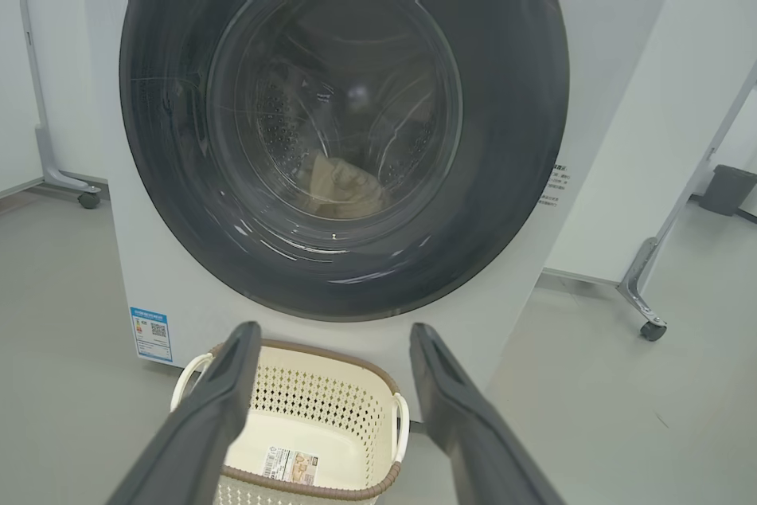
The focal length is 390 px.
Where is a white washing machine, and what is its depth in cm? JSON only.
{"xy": [456, 118], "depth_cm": 40.9}
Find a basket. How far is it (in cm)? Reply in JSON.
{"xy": [321, 431], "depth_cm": 62.6}
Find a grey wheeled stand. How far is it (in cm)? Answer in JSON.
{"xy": [654, 327], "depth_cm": 102.2}
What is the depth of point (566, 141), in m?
0.399
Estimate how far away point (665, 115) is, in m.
0.930
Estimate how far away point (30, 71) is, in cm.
111.7
